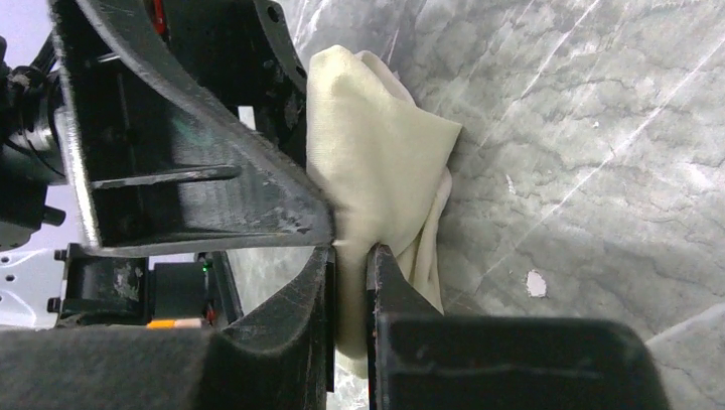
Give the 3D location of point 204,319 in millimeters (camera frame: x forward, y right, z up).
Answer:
(479, -170, -124)

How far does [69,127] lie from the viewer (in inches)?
5.35

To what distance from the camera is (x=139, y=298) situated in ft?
1.441

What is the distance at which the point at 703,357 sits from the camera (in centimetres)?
8.4

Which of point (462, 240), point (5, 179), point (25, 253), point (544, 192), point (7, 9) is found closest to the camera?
point (544, 192)

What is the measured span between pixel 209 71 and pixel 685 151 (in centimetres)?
17.0

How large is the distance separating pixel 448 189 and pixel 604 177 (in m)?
0.058

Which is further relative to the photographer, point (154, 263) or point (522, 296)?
point (154, 263)

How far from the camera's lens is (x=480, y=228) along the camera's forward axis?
14.1cm

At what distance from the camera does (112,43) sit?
127 mm

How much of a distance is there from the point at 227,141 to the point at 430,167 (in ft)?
0.215

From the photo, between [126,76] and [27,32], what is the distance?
1.842ft

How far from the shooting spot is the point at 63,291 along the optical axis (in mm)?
399

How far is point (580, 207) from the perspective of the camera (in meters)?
0.109

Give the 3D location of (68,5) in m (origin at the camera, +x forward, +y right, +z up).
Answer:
(0.133, -0.088, 0.060)

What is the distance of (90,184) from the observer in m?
0.139

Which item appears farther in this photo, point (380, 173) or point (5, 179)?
point (5, 179)

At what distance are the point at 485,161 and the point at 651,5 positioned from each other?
0.199ft

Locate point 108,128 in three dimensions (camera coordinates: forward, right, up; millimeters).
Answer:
(143, -82, 25)

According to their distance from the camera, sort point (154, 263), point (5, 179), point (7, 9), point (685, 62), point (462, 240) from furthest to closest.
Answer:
point (7, 9) → point (154, 263) → point (5, 179) → point (462, 240) → point (685, 62)

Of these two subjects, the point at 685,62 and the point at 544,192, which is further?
the point at 544,192

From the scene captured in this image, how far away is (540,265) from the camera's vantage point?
0.119 meters

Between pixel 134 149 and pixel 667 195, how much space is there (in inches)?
6.05
